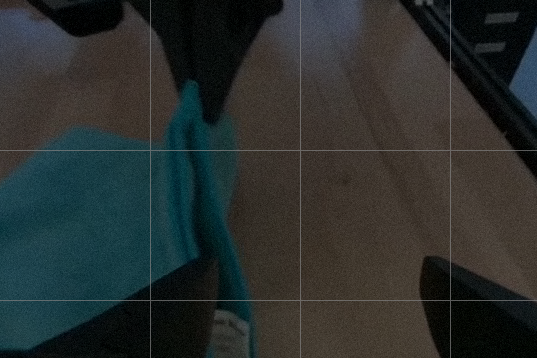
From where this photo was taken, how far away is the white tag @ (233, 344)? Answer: 15.0 centimetres
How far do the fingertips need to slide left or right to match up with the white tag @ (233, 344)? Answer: left 2.8 centimetres
